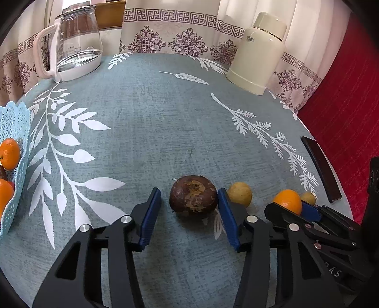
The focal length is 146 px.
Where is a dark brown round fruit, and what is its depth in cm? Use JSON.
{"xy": [193, 194], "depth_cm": 10.8}
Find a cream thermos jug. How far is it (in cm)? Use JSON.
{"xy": [258, 52], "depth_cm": 26.4}
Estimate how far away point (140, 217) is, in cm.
8.1
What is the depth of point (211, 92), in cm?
26.8
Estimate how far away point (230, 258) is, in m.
0.100
